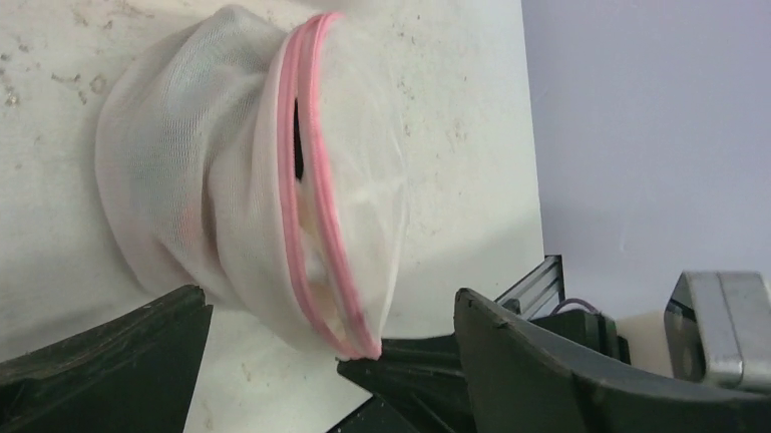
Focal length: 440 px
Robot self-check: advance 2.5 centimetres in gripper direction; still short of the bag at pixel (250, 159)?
Yep

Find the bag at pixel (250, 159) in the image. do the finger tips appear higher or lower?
Lower

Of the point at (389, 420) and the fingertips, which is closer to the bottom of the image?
The point at (389, 420)

